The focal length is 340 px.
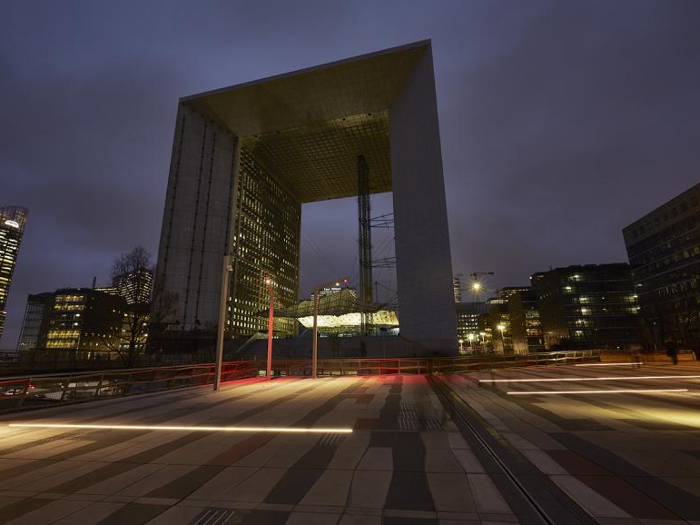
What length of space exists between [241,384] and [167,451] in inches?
564

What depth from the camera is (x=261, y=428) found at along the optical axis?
915 centimetres

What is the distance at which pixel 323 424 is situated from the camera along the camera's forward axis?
943cm

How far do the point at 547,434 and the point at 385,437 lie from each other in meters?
3.66

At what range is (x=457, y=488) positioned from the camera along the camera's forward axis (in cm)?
491

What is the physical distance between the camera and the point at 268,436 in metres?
8.22

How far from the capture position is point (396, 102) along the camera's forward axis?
60901 millimetres

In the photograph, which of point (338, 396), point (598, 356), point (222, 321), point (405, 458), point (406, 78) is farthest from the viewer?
point (406, 78)

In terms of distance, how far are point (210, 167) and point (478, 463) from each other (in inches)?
2945

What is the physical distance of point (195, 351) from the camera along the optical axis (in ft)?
197

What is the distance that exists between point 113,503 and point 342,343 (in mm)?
43862

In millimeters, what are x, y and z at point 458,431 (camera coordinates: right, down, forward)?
(2602, 4050, 8261)

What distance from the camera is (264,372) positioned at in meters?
31.0

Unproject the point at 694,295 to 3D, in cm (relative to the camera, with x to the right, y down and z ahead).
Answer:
(7867, 758, 7937)

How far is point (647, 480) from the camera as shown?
506 centimetres

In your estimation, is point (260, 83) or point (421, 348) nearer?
point (421, 348)

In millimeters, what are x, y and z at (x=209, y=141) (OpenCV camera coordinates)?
(-29002, -24956, 70734)

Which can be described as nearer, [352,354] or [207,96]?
[352,354]

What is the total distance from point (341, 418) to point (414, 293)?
42.3m

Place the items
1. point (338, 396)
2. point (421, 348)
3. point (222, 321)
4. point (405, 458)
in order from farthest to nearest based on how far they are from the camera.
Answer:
point (421, 348) → point (222, 321) → point (338, 396) → point (405, 458)

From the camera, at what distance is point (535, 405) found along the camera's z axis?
11.7 metres

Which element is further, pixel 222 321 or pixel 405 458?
pixel 222 321

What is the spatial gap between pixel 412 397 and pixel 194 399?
30.9 ft
